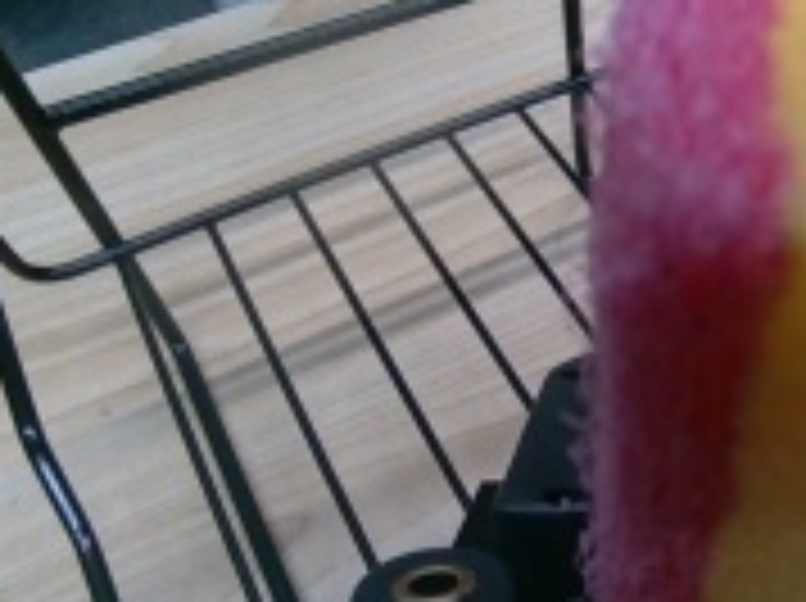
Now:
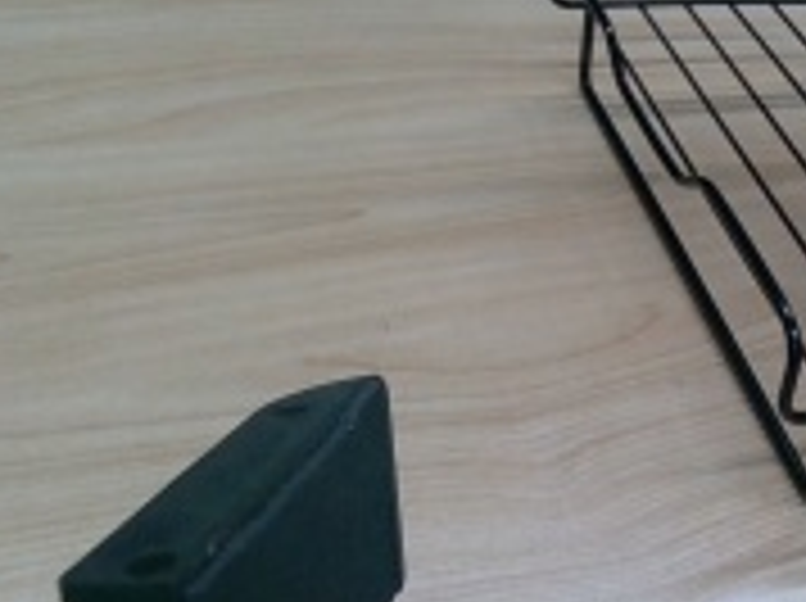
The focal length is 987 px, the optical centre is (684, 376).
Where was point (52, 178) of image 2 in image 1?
out of view
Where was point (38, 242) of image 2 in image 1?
out of view
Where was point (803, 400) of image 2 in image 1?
out of view
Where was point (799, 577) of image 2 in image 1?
out of view
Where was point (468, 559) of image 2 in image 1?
out of view
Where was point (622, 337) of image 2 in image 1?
out of view
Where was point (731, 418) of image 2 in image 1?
out of view
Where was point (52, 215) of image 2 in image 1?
out of view
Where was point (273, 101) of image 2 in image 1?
out of view
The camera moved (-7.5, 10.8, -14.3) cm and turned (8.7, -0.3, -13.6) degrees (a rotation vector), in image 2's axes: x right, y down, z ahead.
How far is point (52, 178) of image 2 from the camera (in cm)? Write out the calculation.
Match in image 1: out of view, so can't triangulate
Depth by eye ~ 28.0 cm
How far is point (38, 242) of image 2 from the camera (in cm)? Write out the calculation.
Match in image 1: out of view, so can't triangulate
Depth by eye ~ 26.4 cm
